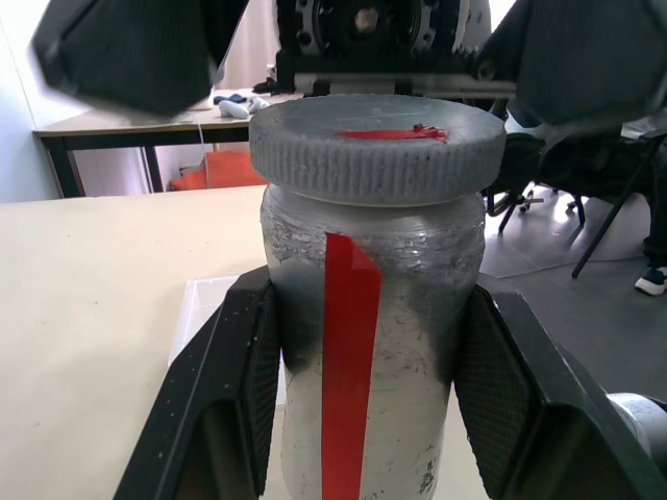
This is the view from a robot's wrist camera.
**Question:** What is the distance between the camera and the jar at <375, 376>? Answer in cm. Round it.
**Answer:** 8cm

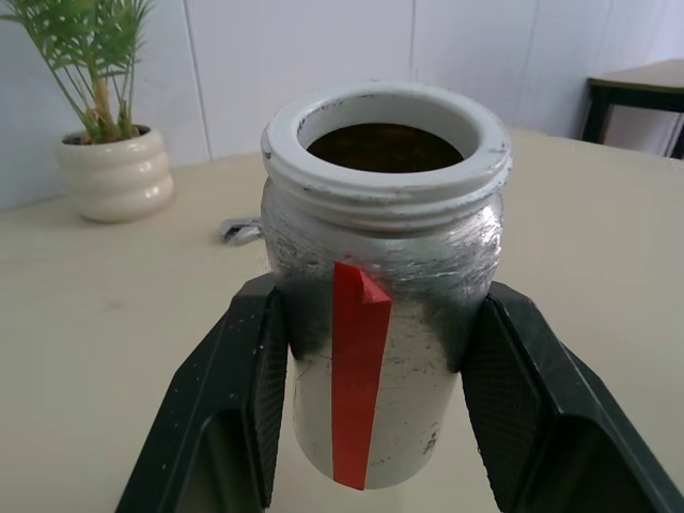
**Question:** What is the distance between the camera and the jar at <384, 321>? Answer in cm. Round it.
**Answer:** 7cm

